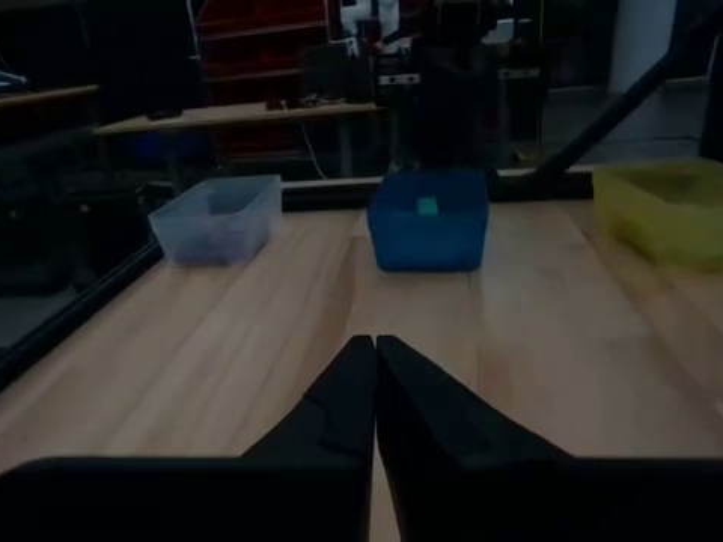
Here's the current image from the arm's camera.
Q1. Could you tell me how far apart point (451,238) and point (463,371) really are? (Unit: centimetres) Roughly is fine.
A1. 18 centimetres

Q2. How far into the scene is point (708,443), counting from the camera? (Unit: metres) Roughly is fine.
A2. 0.29 metres

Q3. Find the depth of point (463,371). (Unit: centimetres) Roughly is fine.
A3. 37 centimetres

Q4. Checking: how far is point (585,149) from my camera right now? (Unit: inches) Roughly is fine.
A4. 27 inches

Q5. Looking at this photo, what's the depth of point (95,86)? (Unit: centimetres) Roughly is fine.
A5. 349 centimetres

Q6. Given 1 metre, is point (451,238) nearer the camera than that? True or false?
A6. true

